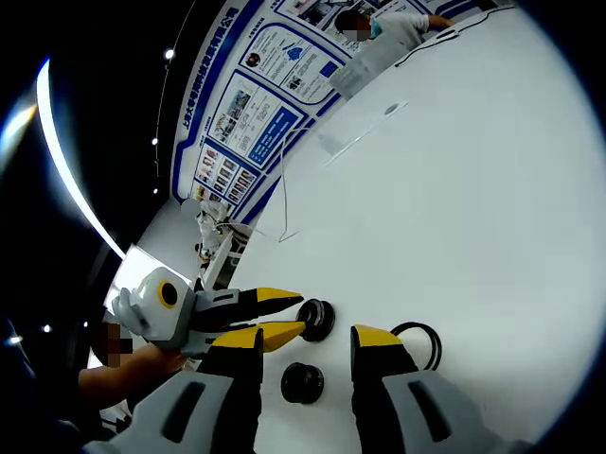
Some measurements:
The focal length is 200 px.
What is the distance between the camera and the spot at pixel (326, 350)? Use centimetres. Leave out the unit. 16.5
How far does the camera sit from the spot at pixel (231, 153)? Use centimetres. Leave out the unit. 265.2
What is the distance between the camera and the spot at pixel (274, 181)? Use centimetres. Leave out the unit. 296.2
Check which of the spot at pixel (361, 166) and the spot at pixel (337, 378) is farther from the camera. spot at pixel (361, 166)
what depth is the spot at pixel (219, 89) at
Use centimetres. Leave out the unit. 180.3
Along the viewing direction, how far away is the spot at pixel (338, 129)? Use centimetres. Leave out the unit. 62.2
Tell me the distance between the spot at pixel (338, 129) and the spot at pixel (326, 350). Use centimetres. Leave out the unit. 66.5
